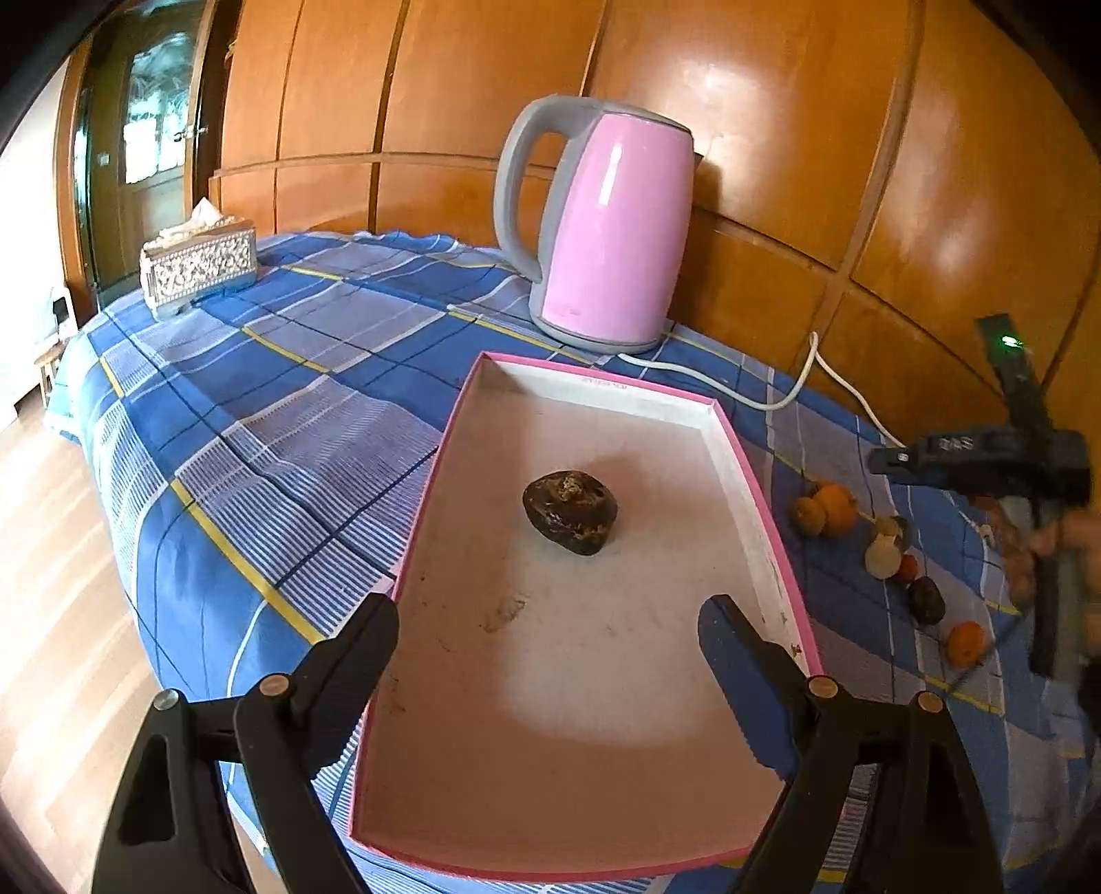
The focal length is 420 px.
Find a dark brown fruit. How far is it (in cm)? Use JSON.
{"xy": [568, 507], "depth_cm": 20.7}
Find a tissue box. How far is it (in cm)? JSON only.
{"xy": [219, 258], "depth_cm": 37.0}
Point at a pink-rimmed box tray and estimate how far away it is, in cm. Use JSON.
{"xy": [552, 731], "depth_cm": 14.8}
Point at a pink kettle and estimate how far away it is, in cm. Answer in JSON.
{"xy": [613, 231], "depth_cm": 32.1}
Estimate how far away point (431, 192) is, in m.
0.572
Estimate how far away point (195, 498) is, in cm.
18.9
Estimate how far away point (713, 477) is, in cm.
28.5
